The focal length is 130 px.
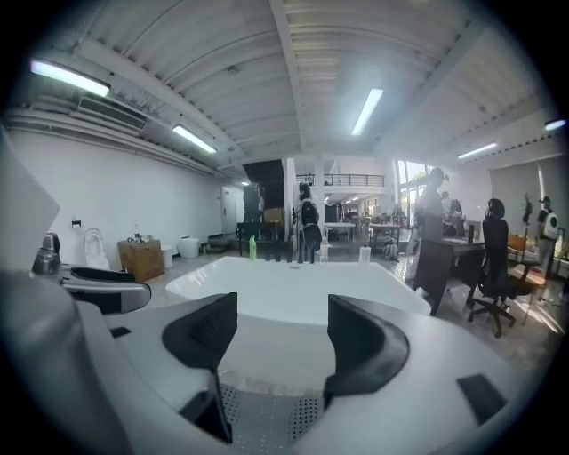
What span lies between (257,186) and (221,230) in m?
2.42

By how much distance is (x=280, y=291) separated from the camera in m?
0.75

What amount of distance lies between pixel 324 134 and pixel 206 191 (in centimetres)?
396.2

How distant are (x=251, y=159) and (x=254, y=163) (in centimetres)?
41.8

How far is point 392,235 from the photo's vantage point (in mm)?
3114

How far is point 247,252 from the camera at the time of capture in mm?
3624

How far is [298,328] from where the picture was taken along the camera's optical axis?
477 mm

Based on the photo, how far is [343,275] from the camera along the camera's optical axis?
89.9cm

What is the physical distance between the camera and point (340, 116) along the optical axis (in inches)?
79.52

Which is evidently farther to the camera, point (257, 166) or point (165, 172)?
point (257, 166)

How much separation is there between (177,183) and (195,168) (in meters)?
0.70

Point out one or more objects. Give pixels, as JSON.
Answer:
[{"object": "mat", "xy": [268, 422]}]

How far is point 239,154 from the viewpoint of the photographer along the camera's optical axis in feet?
10.70

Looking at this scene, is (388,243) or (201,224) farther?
(201,224)

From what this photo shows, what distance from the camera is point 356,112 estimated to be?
1822 mm

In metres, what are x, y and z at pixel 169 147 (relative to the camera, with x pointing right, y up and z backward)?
(-2.825, 2.004, -2.417)

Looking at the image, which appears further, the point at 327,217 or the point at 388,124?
the point at 327,217

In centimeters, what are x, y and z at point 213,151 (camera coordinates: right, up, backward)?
(-157.2, 174.5, -258.3)
